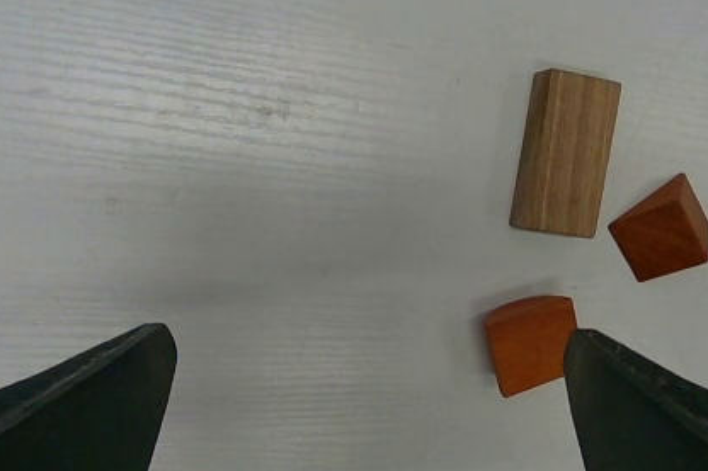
Q: What is the separation between the fingertips and the orange-red block near (x=530, y=344)?
A: about 114 mm
Q: fingers to the tan oblong block near (x=565, y=152) how far
A: about 130 mm
Q: How far should I advance the hand so its fingertips are level with the red-brown wedge near (x=661, y=225)?
A: about 95 mm
